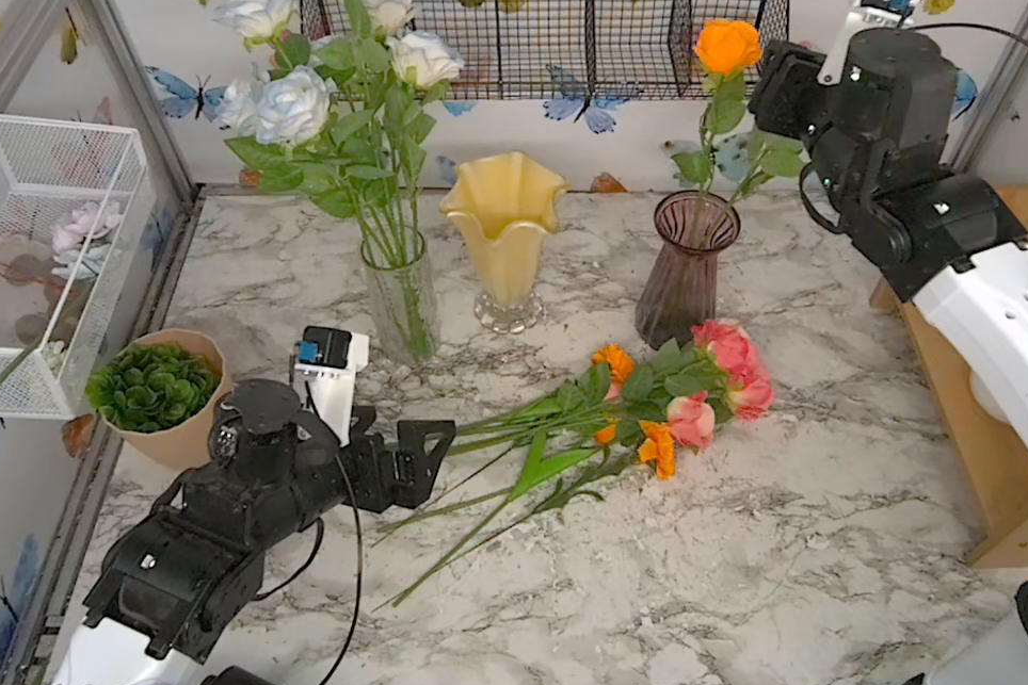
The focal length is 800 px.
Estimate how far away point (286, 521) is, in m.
0.578
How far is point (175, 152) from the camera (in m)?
1.207
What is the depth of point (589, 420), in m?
0.950
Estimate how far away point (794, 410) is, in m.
1.000
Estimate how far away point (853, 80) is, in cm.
52.6
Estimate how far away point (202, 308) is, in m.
1.103
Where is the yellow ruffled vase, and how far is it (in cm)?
(506, 205), 98.9 cm
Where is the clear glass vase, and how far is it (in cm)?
(394, 257), 94.6 cm
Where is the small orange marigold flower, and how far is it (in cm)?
(619, 359), 99.9 cm
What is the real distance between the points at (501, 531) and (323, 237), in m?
0.519
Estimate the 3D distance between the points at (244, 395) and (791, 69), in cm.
47.1
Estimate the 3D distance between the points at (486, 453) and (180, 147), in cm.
67.1
